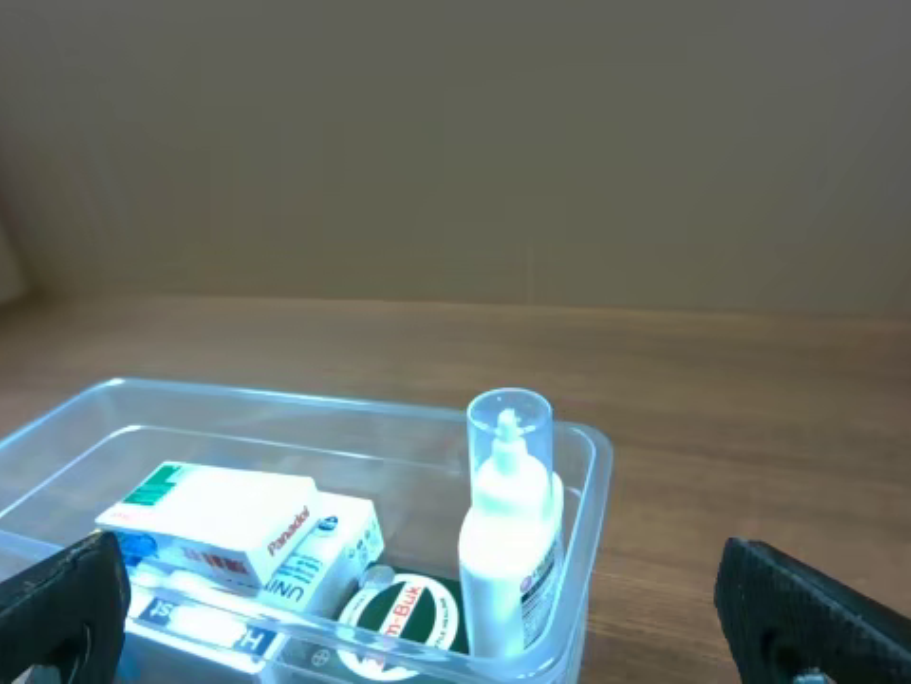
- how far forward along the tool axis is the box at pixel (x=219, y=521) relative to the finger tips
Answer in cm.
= 16.7
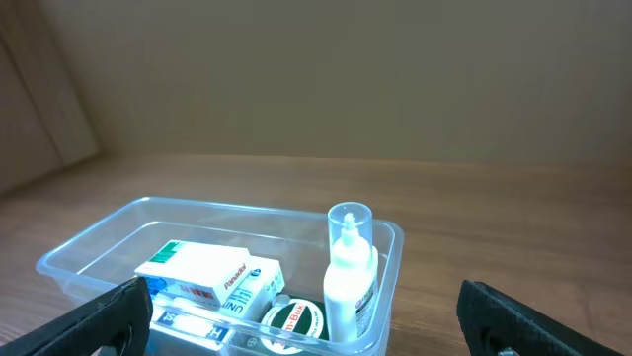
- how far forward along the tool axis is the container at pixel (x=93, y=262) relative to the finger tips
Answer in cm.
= 19.5
